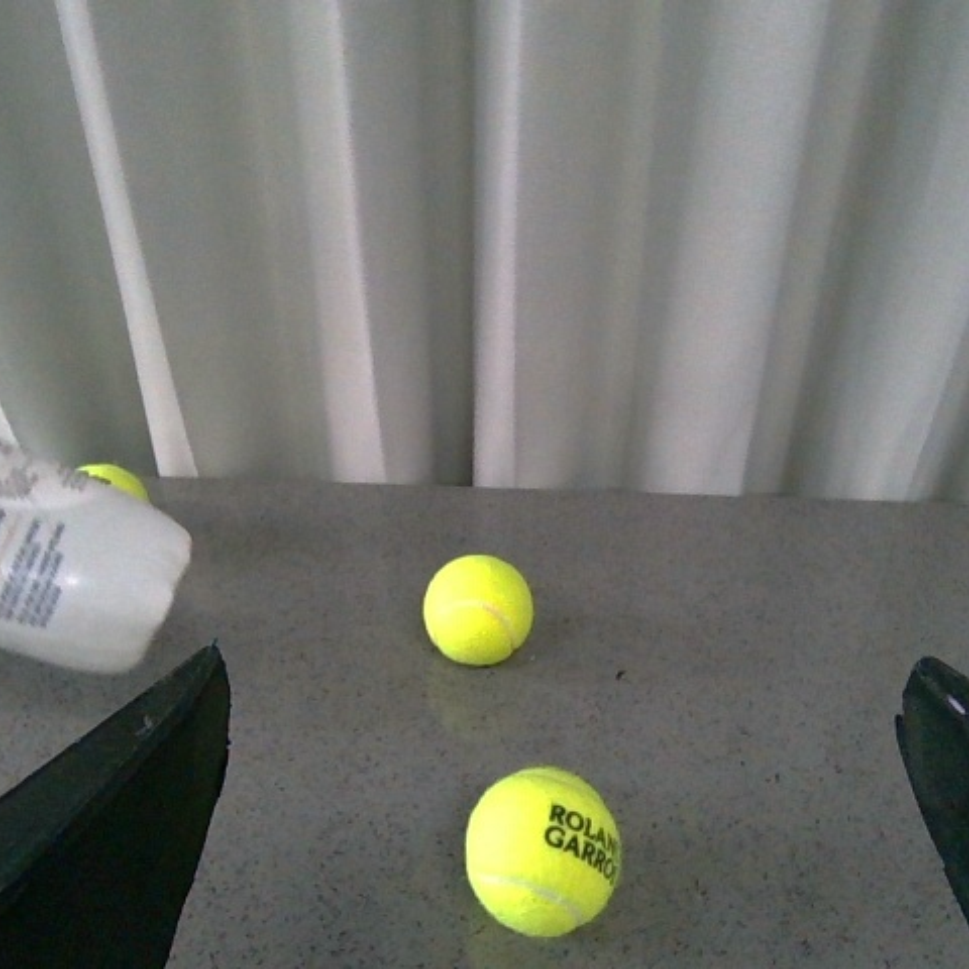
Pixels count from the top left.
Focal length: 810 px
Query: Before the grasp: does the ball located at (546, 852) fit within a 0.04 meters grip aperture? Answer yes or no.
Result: No.
